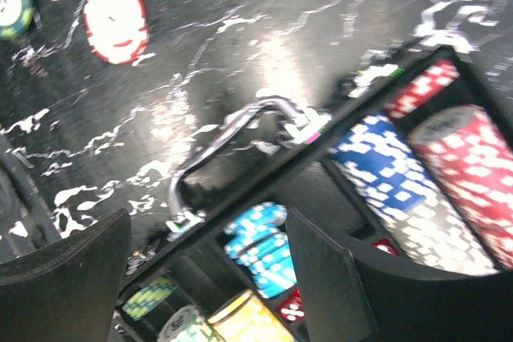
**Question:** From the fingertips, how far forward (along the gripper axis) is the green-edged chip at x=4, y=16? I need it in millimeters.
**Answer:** 143 millimeters

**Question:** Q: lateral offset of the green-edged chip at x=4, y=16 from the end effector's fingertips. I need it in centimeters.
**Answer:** left: 14.3 centimeters

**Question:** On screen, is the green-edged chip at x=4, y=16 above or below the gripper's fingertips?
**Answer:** above

